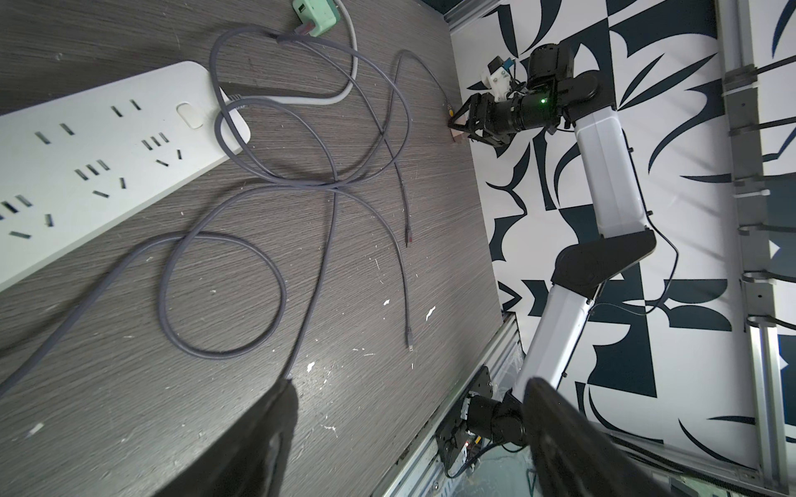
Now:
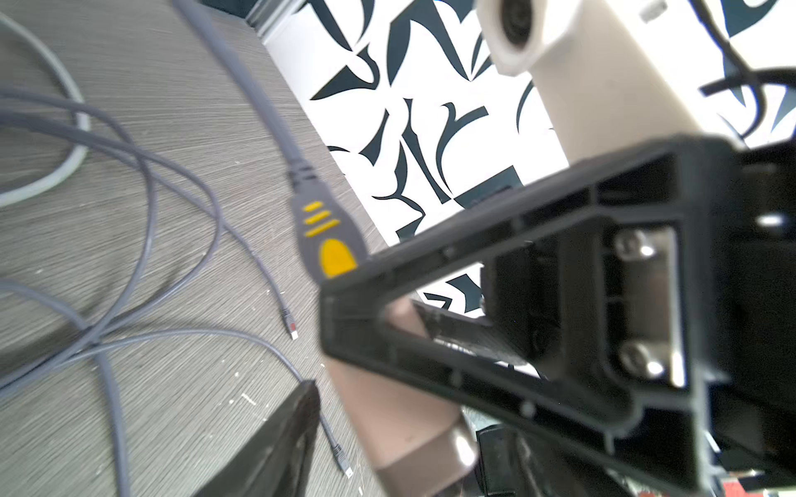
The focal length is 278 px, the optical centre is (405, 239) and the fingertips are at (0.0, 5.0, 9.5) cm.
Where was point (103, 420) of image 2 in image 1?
[325, 227]
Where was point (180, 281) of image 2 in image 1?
[368, 177]
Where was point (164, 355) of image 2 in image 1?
[352, 213]
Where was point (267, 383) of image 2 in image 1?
[388, 262]
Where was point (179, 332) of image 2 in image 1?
[361, 205]
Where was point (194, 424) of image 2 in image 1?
[353, 257]
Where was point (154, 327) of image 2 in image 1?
[354, 196]
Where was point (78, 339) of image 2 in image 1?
[334, 183]
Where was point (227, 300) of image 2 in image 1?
[384, 202]
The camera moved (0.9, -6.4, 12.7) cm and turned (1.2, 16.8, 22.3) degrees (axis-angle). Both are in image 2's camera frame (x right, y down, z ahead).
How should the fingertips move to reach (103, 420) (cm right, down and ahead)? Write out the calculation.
In image 1: (325, 227)
Lens distortion: small, but non-square pixels can throw off triangulation
Depth by eye: about 18.8 cm
Right of the camera: about -20.5 cm
Down from the camera: about 11.5 cm
Offset = (right, down, depth) - fingertips = (-20.5, 11.5, 18.8) - (0.0, 5.0, 9.5) = (-20.5, 6.5, 9.3) cm
Between the fingers? no
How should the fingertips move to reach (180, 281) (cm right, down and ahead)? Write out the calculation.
In image 1: (368, 177)
Lens distortion: small
Without the rotation = (368, 177) rotated by (-1.2, -16.8, -22.3) degrees = (259, 214)
Parallax in x = 259 - 180 = 79 px
Pixels from centre = 259 - 405 = -146 px
Depth = (focal length * move right - pixels from centre * move ahead) / parallax = (278 * 0.9 - (-146) * 12.7) / 79 = (250.2 - (-1854.2)) / 79 = 2104.4 / 79 = 26.6 cm
Right of the camera: about -21.6 cm
Down from the camera: about 3.7 cm
Offset = (right, down, depth) - fingertips = (-21.6, 3.7, 26.6) - (0.0, 5.0, 9.5) = (-21.6, -1.3, 17.1) cm
Between the fingers? no
